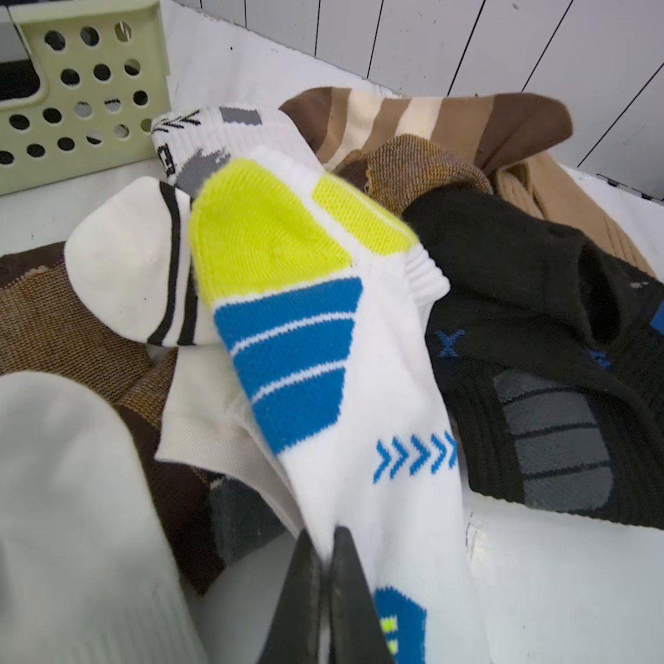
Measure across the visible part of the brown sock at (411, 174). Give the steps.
Actual size: about 2.9 cm
Opposite edges: (402, 134), (417, 197)
Size in the image = sqrt((417 - 402)^2 + (197 - 134)^2) = 65 px
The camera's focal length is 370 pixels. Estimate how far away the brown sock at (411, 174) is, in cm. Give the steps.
Depth = focal length * actual size / size in the image = 370 * 2.9 / 65 = 16.5 cm
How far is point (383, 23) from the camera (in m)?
0.34
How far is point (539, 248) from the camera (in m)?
0.15
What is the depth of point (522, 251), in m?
0.15
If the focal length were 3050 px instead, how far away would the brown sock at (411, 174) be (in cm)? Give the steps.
Depth = focal length * actual size / size in the image = 3050 * 2.9 / 65 = 136.1 cm
